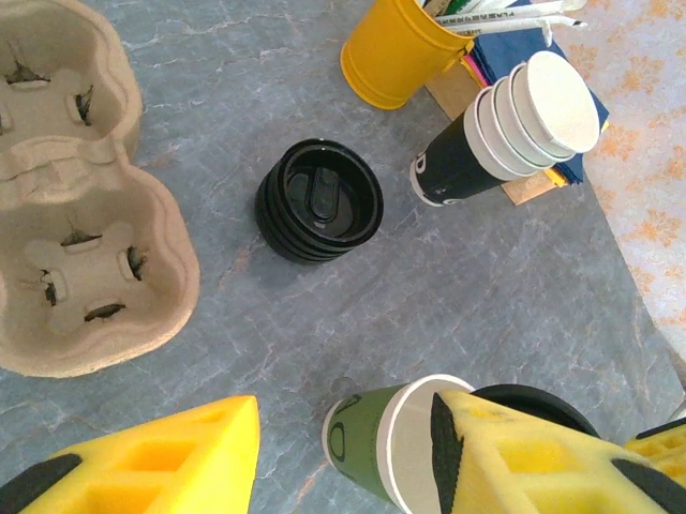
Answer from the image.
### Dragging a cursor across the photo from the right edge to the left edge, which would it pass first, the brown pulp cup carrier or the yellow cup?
The yellow cup.

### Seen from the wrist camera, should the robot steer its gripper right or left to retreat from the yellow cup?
Left.

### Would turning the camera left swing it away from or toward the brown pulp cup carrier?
Toward.

